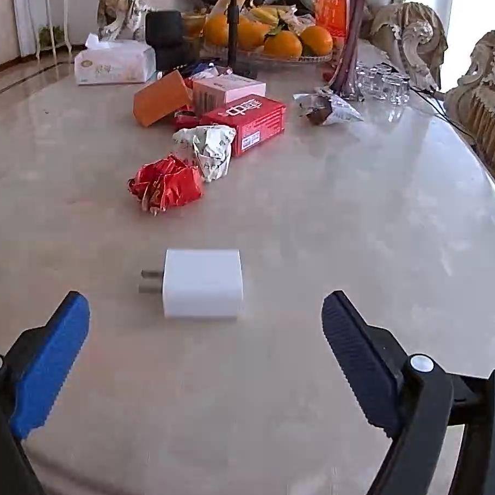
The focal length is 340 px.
Prompt: Suppose both were swapped for identical balls at the same spots. Which ball would appear larger, the snack wrapper seen at (209, 144) or the white charger?
Response: the white charger

Prompt: Moving sideways, through which edge could the red wrapper seen at (164, 184) leave the frame after the shorter trip: right or left?
Response: left

